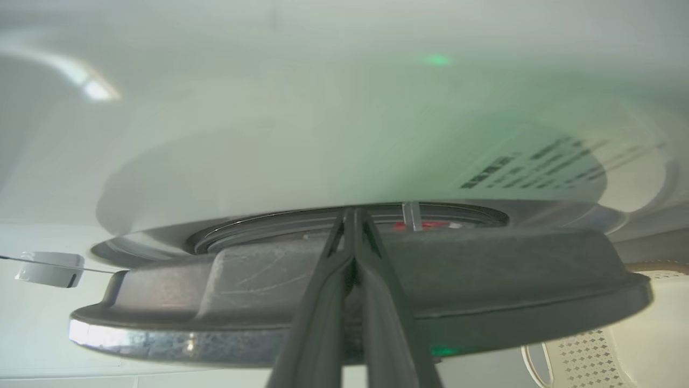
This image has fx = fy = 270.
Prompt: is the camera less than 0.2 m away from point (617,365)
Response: Nope.

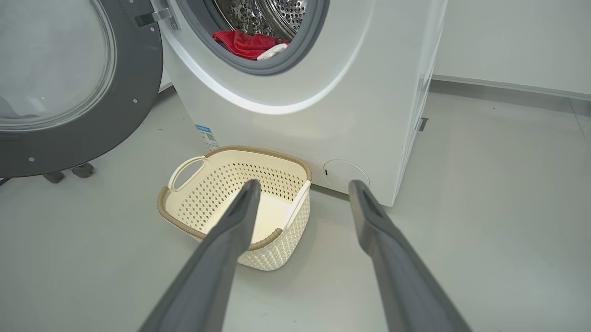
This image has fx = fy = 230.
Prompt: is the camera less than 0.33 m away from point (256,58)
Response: Nope.

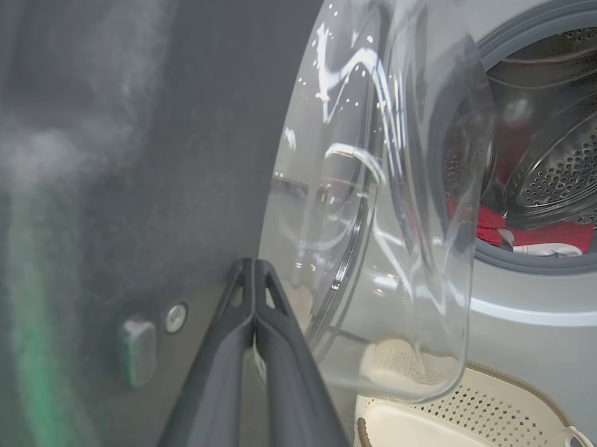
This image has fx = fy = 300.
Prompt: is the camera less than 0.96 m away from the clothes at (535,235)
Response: Yep.

